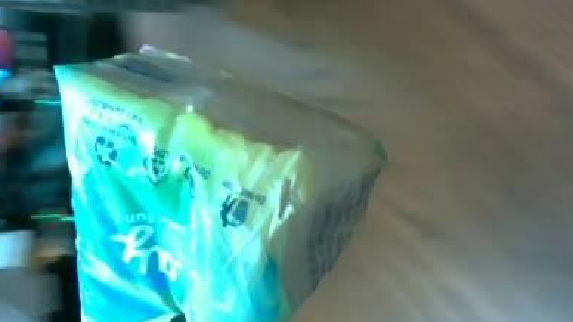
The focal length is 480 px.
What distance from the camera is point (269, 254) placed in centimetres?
7.5

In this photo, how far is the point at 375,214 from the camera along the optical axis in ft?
0.947

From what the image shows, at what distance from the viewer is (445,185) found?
24.8 cm

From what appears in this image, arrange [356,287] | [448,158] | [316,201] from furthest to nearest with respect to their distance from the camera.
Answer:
[356,287], [448,158], [316,201]

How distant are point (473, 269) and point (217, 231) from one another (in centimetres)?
18.8

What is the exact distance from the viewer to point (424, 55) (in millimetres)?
263

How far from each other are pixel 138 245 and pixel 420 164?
7.84 inches

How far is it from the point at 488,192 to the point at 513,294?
4.6cm

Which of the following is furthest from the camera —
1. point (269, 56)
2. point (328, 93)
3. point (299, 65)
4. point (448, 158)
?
point (269, 56)

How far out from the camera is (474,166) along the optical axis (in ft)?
0.773

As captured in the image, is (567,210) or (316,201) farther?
(567,210)

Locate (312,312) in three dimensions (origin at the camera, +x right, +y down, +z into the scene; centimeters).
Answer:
(1.7, 10.6, 33.6)

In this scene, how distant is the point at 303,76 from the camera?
0.356m

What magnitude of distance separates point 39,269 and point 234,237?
1.034ft

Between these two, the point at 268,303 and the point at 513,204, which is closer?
the point at 268,303

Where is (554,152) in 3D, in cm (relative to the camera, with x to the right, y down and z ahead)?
(10.8, -0.3, 20.5)

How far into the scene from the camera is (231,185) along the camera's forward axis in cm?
7.6

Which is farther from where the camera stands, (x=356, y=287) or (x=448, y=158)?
(x=356, y=287)

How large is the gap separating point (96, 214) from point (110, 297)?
0.019 m

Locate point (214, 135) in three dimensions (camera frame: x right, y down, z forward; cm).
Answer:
(-1.2, -0.4, 7.7)

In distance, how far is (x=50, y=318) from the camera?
32.1cm

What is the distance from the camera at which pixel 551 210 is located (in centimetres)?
20.5

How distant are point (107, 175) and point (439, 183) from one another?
0.198 m
